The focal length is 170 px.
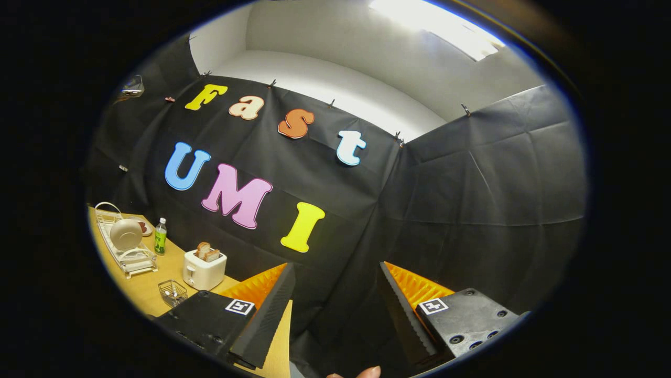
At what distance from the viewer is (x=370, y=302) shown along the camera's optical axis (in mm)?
659

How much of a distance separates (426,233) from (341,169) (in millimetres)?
641

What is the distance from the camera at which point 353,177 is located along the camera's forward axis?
1052mm

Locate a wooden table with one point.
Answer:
[152, 289]

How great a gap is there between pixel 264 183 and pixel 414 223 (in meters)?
0.80

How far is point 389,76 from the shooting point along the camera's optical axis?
162.6cm

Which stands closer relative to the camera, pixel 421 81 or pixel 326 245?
pixel 326 245

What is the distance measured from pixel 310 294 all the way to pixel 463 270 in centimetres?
82.8

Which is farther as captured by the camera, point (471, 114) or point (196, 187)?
point (196, 187)

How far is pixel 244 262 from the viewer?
76.1 cm

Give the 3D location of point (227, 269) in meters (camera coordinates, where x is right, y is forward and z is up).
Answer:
(-0.620, 0.717, -0.467)

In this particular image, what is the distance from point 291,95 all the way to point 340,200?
91.0cm

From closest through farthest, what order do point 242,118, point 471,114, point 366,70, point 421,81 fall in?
1. point 471,114
2. point 242,118
3. point 421,81
4. point 366,70

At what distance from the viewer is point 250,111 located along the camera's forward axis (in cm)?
88.3

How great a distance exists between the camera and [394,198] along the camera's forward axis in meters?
0.98

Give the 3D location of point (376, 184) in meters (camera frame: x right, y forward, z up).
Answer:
(0.240, 1.102, 0.088)

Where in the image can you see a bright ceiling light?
(435, 23)

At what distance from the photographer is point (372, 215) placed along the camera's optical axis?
1054mm

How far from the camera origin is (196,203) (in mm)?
719
